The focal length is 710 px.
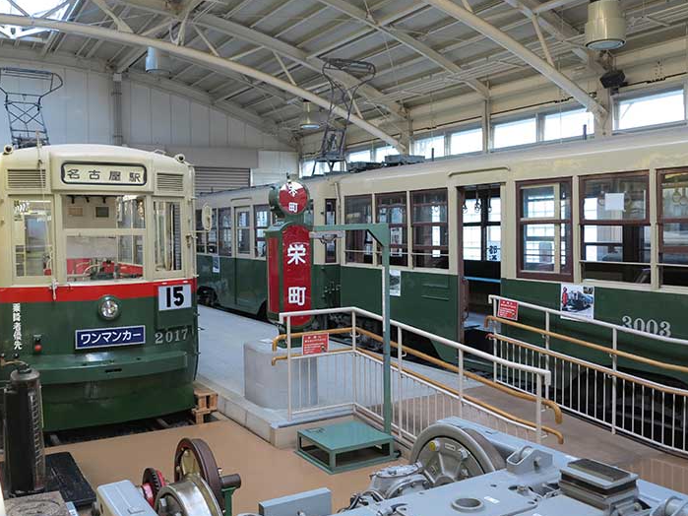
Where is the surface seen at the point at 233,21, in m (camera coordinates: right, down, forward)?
(-2.45, -5.26, 15.77)

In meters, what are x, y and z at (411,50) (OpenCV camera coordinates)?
(1.45, -4.44, 15.26)

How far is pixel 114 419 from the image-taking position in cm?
685

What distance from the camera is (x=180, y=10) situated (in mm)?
14844

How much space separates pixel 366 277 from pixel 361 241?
0.56 m

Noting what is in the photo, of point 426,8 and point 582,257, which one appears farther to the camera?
point 426,8

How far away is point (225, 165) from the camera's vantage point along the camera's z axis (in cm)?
2218

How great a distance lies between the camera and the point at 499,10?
1262cm

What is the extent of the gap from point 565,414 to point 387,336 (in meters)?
2.16

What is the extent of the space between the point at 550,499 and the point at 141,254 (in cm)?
558

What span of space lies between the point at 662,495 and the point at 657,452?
4306mm

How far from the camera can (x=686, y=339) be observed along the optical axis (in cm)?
639

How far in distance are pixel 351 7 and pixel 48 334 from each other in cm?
923

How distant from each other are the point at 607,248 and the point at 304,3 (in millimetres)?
9222

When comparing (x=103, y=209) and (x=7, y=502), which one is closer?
(x=7, y=502)

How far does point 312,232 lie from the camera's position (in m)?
6.37

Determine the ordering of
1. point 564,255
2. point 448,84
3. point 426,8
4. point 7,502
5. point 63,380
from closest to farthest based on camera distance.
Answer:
point 7,502 → point 63,380 → point 564,255 → point 426,8 → point 448,84

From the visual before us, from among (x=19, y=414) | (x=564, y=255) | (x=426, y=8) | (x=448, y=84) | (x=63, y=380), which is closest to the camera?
(x=19, y=414)

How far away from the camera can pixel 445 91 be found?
1659 cm

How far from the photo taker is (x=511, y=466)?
2.56 m

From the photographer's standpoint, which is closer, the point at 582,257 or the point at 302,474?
the point at 302,474

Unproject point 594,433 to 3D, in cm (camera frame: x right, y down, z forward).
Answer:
(223, 157, 640)

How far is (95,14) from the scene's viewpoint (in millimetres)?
16616
